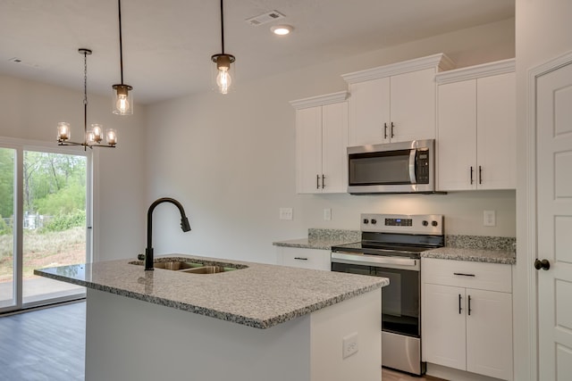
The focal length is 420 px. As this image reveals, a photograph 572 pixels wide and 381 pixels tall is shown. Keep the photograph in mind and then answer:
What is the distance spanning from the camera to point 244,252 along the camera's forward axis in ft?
16.1

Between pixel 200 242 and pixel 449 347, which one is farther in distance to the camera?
pixel 200 242

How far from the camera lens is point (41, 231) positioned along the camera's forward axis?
16.6 feet

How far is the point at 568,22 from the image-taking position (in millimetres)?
2203

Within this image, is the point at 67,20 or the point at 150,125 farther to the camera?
the point at 150,125

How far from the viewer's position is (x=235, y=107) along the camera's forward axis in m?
5.03

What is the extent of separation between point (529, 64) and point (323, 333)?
202 cm

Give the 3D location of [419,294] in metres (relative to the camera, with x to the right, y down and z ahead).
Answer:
(0.96, 0.75, 3.03)

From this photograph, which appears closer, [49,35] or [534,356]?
[534,356]

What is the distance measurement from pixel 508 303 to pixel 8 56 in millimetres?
4768

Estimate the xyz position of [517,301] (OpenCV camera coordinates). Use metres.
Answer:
(1.41, 0.67, 2.56)

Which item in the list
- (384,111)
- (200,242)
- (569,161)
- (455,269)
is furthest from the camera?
(200,242)

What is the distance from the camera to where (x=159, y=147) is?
5.91 metres

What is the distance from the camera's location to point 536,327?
7.95ft

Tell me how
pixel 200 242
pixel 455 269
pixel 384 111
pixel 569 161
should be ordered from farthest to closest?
pixel 200 242 > pixel 384 111 > pixel 455 269 > pixel 569 161

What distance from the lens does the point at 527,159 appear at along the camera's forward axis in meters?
2.46

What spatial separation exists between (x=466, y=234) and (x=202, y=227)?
3.22 metres

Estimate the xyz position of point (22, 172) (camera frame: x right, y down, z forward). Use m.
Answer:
(-3.03, -0.21, 4.86)

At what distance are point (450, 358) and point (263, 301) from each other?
201 cm

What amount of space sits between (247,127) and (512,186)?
294 cm

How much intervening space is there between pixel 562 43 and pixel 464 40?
128 cm

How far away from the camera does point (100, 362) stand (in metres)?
2.29

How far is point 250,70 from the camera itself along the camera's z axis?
4.46 metres
